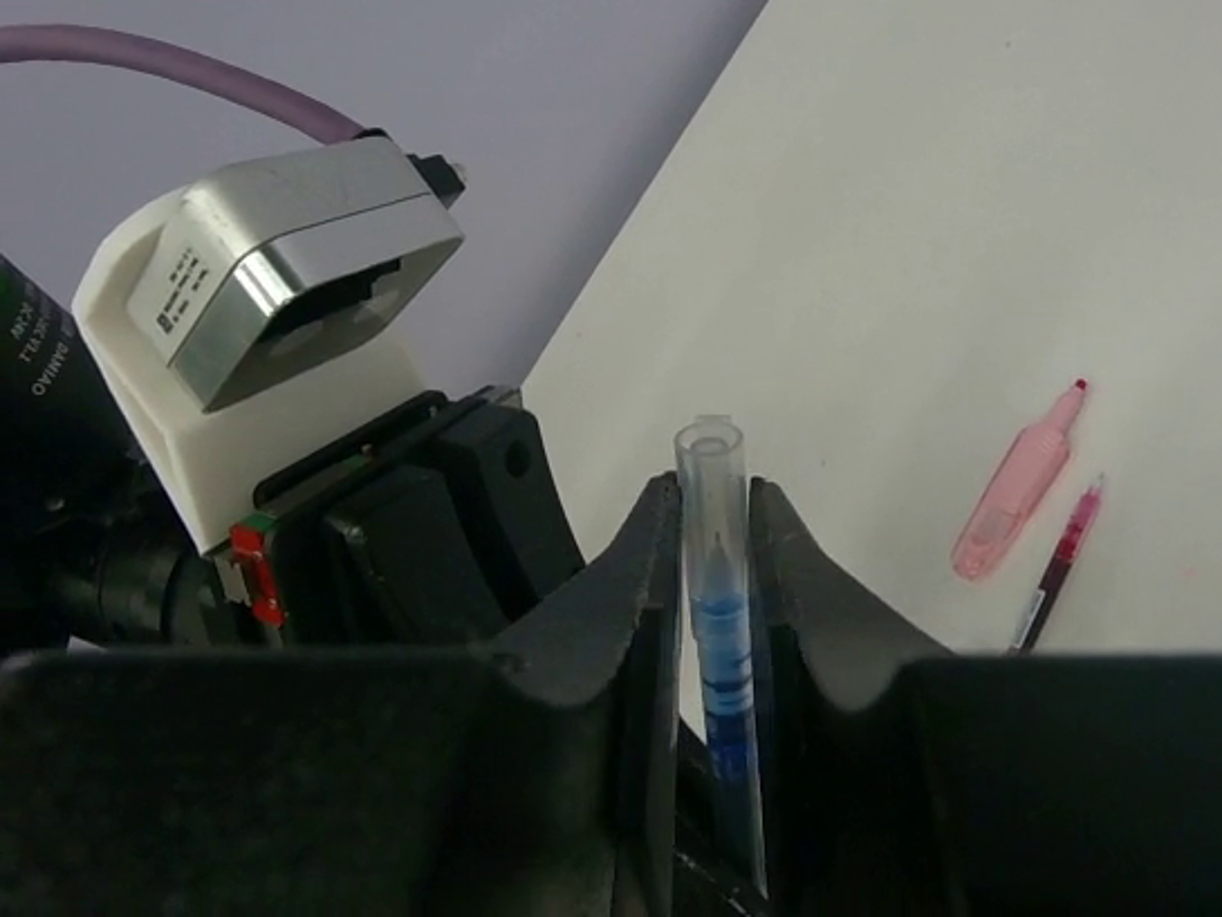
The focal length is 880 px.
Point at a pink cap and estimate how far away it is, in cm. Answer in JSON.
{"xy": [1021, 485], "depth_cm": 43.9}
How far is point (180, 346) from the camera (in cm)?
13.9
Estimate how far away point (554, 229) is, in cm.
75.0
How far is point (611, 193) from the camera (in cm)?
77.6
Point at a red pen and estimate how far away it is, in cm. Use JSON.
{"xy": [1059, 559], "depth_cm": 41.7}
